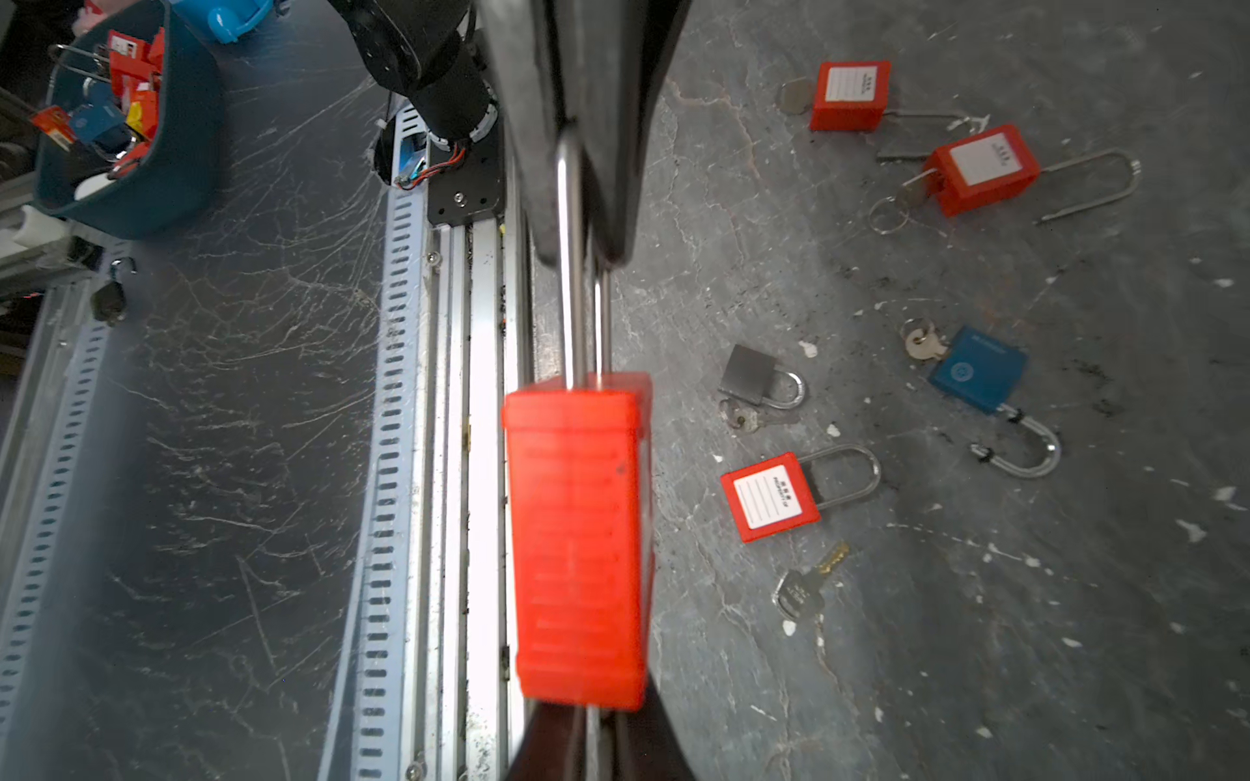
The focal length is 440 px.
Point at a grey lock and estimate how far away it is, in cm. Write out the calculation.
Pixel: (750, 378)
Opposite edges: (725, 367), (805, 397)
Apparent size = sqrt((805 - 725)**2 + (397 - 367)**2) = 85 px
Physical size ~ 5.2 cm
Distance from the camera = focal length * physical size / apparent size = 440 * 5.2 / 85 = 26.9 cm
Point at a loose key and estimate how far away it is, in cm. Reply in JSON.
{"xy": [805, 584], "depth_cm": 25.5}
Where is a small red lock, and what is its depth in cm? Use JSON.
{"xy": [770, 503], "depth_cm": 25.3}
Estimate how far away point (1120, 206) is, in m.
0.27
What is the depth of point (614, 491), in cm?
6.4
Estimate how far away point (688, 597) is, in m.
0.27
